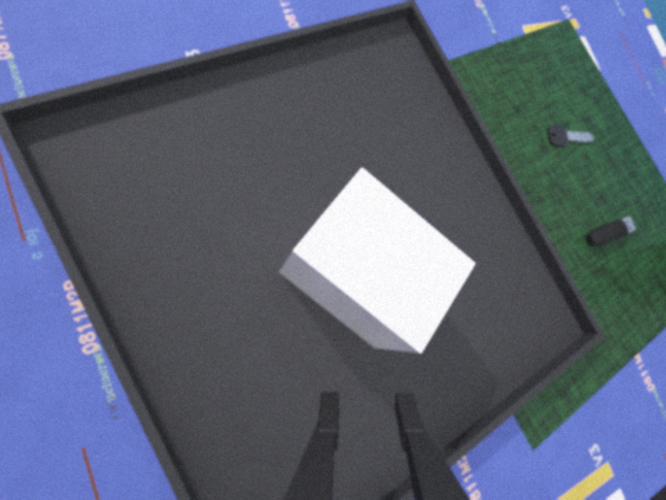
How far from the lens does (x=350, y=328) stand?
222 mm

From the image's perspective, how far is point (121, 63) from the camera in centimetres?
22.8

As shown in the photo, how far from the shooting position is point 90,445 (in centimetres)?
18.5

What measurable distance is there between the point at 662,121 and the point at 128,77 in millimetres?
444

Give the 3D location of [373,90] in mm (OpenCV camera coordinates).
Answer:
(30, -113, 263)

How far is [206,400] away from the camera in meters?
0.20

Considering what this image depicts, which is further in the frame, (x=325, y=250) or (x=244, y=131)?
(x=244, y=131)

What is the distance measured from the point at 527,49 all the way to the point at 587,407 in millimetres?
290

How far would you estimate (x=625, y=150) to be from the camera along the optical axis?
0.32 m

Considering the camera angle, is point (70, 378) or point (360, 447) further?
point (360, 447)

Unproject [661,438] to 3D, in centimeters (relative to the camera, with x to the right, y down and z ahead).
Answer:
(24.3, 13.9, 26.4)

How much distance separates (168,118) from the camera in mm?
224

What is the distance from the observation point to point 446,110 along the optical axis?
0.900 ft

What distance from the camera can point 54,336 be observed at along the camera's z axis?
0.628 feet

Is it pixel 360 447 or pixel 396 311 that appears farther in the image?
pixel 360 447

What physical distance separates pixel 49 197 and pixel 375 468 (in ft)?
0.75

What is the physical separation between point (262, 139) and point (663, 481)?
368 millimetres

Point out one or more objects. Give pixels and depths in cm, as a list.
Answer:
- tray [217,224]: 21.8 cm
- key [564,136]: 29.8 cm
- block [379,267]: 17.0 cm
- USB stick [609,232]: 27.9 cm
